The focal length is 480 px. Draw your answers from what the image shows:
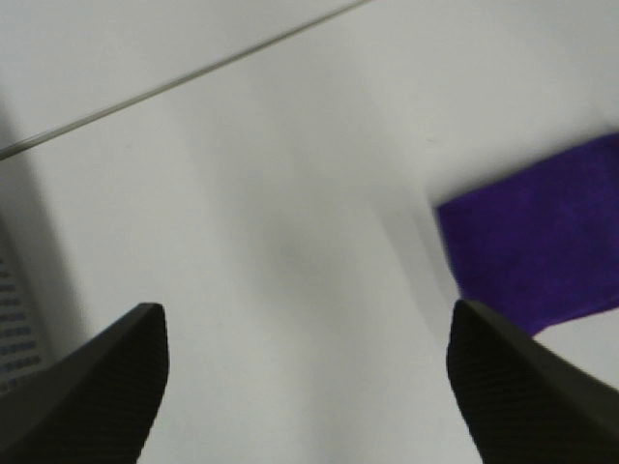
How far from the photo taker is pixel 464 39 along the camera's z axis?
391 millimetres

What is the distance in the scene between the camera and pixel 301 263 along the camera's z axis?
36.8 centimetres

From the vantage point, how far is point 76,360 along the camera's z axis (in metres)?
0.089

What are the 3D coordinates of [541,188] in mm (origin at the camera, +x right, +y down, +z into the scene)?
(178, -17, 367)

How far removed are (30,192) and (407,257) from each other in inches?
11.84

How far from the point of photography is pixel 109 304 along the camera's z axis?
14.44 inches

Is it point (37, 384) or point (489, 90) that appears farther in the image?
point (489, 90)

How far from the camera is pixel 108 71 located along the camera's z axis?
397 millimetres

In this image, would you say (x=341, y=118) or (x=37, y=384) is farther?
(x=341, y=118)

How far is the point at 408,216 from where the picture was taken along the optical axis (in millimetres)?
371

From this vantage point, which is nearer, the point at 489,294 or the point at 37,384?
the point at 37,384

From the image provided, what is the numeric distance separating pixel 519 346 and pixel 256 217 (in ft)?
0.959

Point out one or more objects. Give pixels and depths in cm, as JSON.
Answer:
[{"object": "towel", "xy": [537, 255], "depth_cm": 36.0}]

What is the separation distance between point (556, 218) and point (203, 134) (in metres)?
0.281

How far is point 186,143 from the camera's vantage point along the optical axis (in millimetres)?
385

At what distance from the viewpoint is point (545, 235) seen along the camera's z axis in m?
0.362

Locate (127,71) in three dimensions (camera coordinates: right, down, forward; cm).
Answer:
(-14.9, -11.5, 39.6)

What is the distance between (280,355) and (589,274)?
0.776ft
